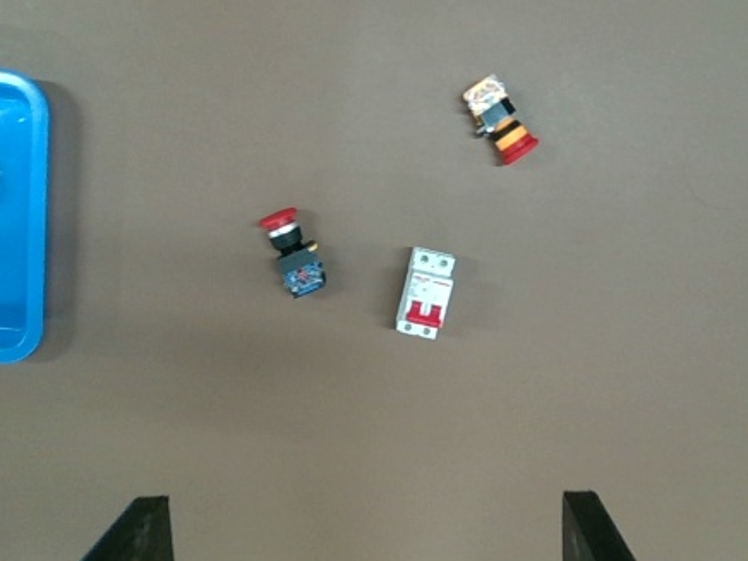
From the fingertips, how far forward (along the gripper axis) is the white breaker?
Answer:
16.2 inches
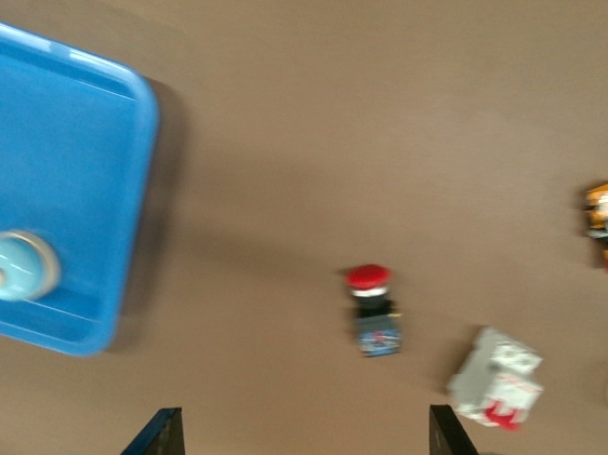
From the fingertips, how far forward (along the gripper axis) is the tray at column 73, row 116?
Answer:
8.5 inches
